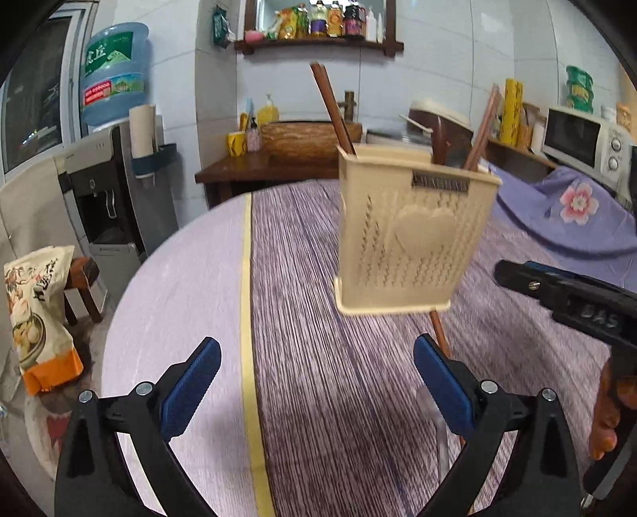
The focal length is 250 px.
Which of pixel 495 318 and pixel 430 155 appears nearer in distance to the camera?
pixel 430 155

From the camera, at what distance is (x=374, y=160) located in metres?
0.151

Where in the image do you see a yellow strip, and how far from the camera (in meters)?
[247,318], 0.238 meters

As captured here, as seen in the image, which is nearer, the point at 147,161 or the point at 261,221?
the point at 261,221

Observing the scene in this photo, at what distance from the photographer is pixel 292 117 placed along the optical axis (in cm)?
101.1

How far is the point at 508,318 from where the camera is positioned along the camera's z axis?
23.2cm

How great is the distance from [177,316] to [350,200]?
215mm

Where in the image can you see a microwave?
[577, 139]

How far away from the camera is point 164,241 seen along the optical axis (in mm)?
841

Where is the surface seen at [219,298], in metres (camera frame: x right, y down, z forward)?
(-0.111, 0.035, 0.259)

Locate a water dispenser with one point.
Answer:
(116, 80)

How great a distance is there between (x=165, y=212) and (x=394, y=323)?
0.952 metres

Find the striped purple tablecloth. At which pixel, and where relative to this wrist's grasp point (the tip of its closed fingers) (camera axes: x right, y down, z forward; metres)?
(319, 398), offset (0.001, 0.068, 0.043)

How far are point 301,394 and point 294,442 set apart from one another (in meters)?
0.042

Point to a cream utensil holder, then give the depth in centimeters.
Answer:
[414, 235], 18.8 centimeters

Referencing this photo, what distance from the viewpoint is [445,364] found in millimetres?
80

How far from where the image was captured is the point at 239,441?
0.457 ft

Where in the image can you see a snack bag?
[40,318]

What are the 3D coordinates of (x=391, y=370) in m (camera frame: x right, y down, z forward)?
(0.064, 0.090, 0.194)

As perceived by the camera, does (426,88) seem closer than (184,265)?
No

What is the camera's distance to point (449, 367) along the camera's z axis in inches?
3.06

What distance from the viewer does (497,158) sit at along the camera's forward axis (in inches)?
38.21

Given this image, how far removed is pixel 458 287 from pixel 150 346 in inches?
14.53
